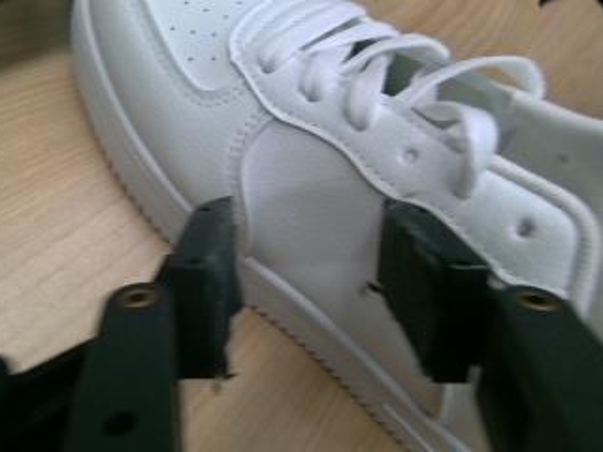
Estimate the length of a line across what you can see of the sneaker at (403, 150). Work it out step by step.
True size ≈ 11.1 cm
Edge pixels: (262, 312), (485, 56)
Size in pixels = √((485 − 262)² + (312 − 56)²) = 340 px
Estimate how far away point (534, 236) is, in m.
0.095
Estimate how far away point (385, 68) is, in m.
0.118
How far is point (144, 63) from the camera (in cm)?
13.1
